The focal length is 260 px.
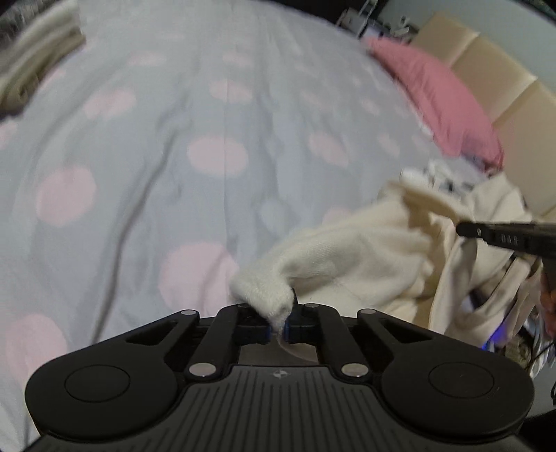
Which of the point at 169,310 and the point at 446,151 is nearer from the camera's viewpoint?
the point at 169,310

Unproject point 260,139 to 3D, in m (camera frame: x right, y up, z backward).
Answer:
(-0.026, 0.120, -0.328)

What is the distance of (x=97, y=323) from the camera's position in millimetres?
153

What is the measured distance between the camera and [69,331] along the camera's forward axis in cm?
13.9

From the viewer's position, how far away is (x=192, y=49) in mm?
405

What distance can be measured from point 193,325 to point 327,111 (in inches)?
18.52

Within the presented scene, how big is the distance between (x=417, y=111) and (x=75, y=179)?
0.95 meters

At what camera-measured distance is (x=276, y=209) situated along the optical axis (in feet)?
0.90

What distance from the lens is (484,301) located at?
1.100ft

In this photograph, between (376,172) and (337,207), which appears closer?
(337,207)

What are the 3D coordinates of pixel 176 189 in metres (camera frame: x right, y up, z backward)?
(-0.100, 0.039, -0.235)

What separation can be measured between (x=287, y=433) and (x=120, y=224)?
0.21m

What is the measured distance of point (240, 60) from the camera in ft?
1.45

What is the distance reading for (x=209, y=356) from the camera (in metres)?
0.06

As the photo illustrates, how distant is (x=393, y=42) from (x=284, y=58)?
0.78 m

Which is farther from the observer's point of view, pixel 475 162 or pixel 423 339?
pixel 475 162

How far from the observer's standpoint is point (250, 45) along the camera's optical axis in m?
0.51

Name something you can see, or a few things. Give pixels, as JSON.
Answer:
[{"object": "padded headboard", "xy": [493, 73]}]
